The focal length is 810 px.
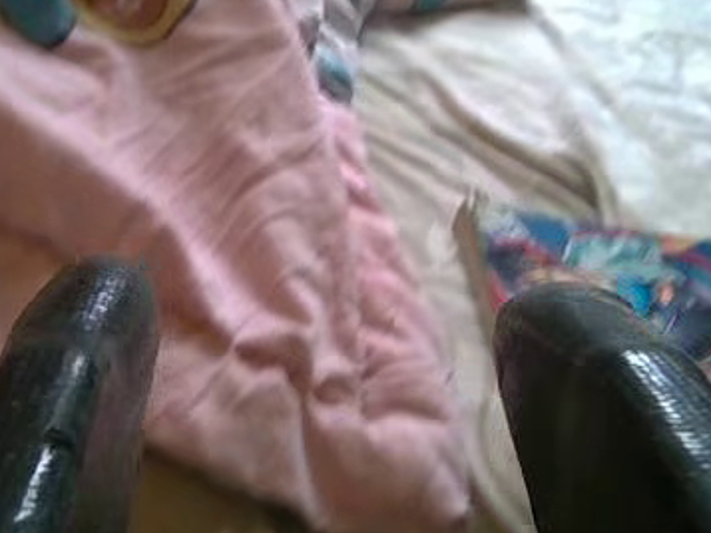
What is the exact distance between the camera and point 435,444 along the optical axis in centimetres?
30.1

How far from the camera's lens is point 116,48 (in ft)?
1.353

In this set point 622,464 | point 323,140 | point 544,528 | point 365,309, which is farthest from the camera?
point 323,140

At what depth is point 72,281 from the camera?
0.091m

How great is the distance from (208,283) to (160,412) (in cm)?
5.6

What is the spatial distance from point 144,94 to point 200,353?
16.5 cm

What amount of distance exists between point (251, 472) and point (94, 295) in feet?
0.678

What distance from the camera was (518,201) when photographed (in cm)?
50.7

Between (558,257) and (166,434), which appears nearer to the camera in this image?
(166,434)

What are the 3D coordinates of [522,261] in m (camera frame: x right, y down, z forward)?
(0.087, -0.003, 0.432)

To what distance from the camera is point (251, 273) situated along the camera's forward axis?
33.6 centimetres

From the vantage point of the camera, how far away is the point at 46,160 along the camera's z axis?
0.992 ft

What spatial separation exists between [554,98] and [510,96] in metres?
0.044

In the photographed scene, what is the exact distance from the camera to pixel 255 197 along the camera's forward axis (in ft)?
1.193

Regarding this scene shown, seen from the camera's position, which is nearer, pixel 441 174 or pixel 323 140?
pixel 323 140

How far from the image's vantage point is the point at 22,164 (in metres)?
0.298

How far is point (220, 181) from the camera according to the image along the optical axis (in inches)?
14.44

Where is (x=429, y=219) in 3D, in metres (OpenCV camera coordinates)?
(0.040, -0.026, 0.454)

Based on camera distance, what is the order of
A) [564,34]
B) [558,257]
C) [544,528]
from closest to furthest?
[544,528], [558,257], [564,34]

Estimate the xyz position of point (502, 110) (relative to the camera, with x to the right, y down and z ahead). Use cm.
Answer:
(10.6, -11.5, 60.2)

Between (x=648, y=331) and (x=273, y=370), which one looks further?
(x=273, y=370)

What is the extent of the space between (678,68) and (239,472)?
0.675 metres

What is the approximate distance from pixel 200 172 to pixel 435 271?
0.132m
